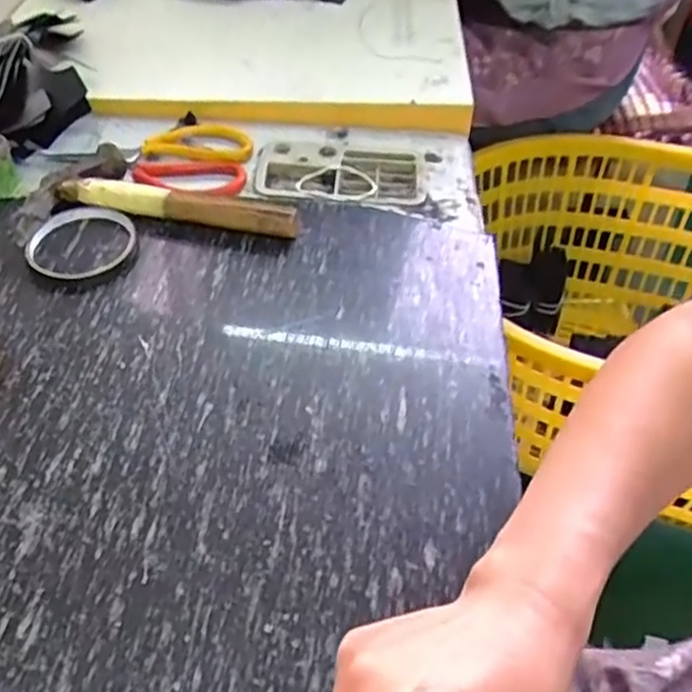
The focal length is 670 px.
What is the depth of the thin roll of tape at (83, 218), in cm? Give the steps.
Edges: (25, 245), (135, 245)
True size: about 8.5 cm
Size in the image = 135 - 25 = 110 px
Distance from the camera = focal length * true size / size in the image = 670 * 8.5 / 110 = 51.8 cm
